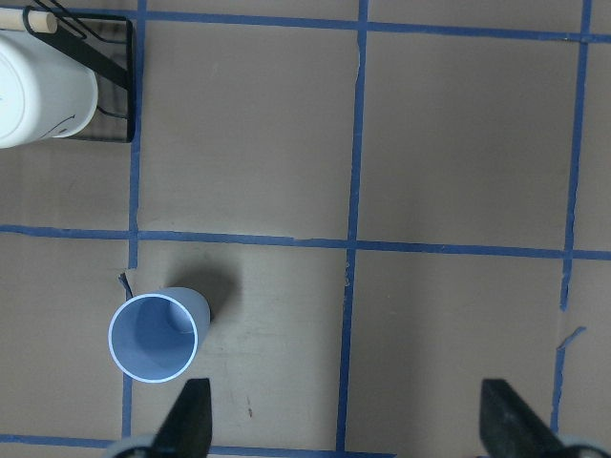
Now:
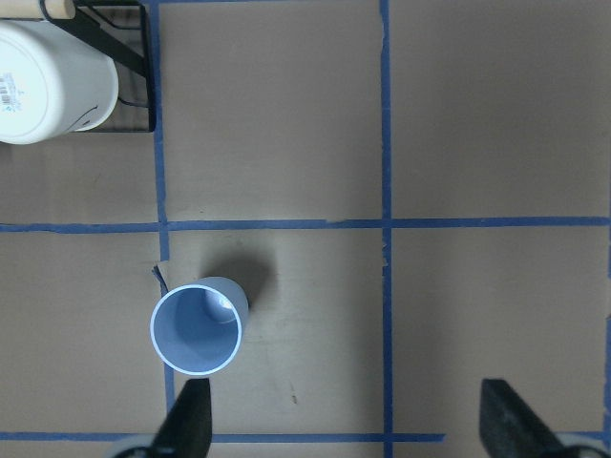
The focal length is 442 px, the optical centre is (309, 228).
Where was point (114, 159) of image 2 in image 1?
[90, 166]
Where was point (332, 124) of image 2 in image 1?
[304, 147]
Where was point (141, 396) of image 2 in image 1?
[99, 402]
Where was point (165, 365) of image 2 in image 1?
[122, 372]
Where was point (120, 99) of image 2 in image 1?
[100, 109]
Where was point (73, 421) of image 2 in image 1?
[28, 423]
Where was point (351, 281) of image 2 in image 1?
[314, 299]
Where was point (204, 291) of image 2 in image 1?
[166, 301]
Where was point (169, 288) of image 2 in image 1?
[133, 296]
